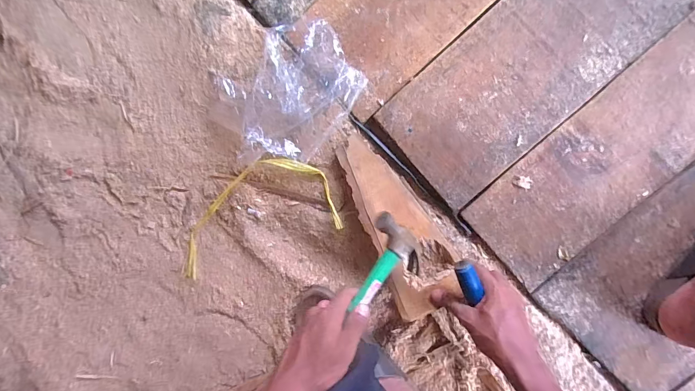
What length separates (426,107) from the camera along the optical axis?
0.513 metres

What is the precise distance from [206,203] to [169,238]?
9.5 cm

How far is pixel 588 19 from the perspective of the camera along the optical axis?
0.486m

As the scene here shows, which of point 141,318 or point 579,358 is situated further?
point 141,318

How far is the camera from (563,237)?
50.0 centimetres

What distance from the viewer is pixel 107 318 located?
627 mm

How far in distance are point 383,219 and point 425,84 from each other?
0.730 ft

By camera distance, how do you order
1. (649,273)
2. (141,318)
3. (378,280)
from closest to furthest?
(378,280) < (649,273) < (141,318)

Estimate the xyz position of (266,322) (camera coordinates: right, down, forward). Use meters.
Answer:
(-0.135, 0.211, 0.588)

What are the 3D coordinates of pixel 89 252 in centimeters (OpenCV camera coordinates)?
(-45.9, 10.0, 62.7)

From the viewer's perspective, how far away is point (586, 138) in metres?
0.491

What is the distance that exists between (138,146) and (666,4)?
813 millimetres

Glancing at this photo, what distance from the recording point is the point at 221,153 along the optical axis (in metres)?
0.573

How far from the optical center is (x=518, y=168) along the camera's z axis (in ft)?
1.653

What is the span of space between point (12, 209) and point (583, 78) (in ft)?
3.117

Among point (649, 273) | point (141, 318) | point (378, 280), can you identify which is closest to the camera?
point (378, 280)

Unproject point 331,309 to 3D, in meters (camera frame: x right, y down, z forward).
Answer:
(-0.018, 0.127, 0.396)

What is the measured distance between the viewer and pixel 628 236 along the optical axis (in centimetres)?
48.5

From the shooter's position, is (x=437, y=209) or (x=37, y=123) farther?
(x=37, y=123)

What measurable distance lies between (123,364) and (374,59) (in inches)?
26.21

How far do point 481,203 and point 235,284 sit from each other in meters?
0.414

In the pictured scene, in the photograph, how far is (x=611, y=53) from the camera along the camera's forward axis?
19.06 inches

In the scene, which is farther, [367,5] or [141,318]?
[141,318]
